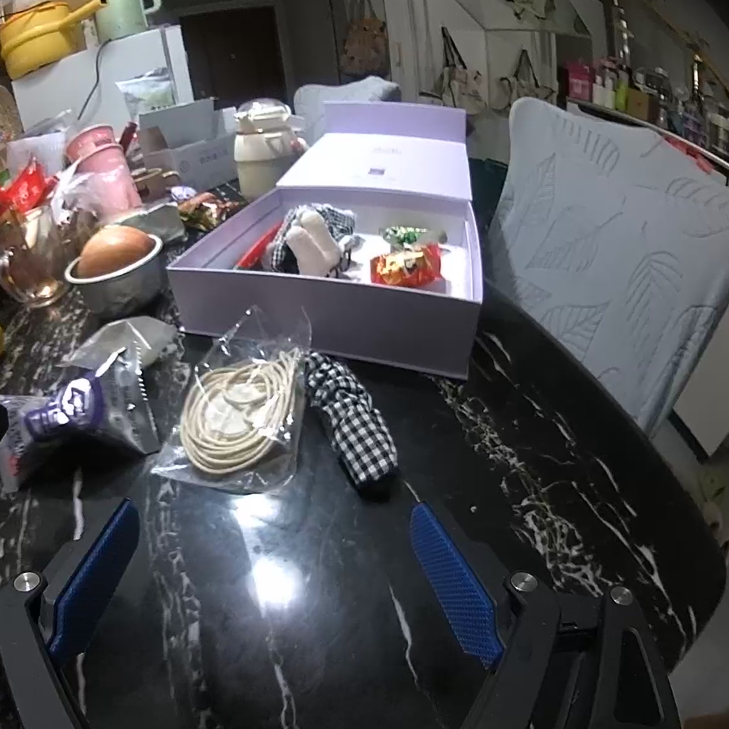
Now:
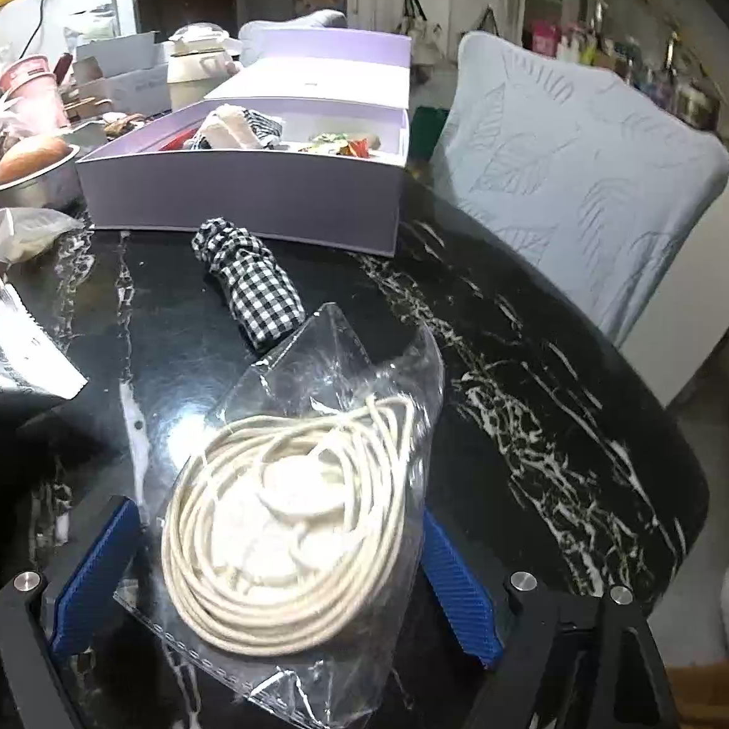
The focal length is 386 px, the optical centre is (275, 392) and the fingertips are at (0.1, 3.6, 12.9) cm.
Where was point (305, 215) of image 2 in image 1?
[390, 341]
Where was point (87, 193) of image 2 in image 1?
[177, 296]
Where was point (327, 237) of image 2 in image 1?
[408, 361]
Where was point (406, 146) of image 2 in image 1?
[473, 242]
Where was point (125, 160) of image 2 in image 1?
[220, 274]
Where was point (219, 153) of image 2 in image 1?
[314, 282]
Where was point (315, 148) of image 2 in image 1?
[393, 260]
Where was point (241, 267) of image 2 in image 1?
[342, 409]
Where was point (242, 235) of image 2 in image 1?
[340, 375]
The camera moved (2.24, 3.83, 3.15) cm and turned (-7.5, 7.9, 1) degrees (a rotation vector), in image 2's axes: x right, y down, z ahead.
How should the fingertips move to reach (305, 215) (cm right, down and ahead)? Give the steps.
Same point in image 1: (390, 341)
Lens distortion: too large to triangulate
Depth by eye ≈ 20.6 cm
Right of the camera ≈ 1.7 cm
Down from the camera ≈ -10.2 cm
From the fingertips = (right, down, depth) − fingertips = (1.7, -10.2, 20.6) − (0.1, 3.6, 12.9) = (1.6, -13.8, 7.7) cm
Between the fingers? no
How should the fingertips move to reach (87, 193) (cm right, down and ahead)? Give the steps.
Same point in image 1: (177, 296)
Lens distortion: too large to triangulate
Depth by eye ≈ 22.8 cm
Right of the camera ≈ -13.7 cm
Down from the camera ≈ -14.5 cm
From the fingertips = (right, down, depth) − fingertips = (-13.7, -14.5, 22.8) − (0.1, 3.6, 12.9) = (-13.8, -18.1, 9.9) cm
Between the fingers? no
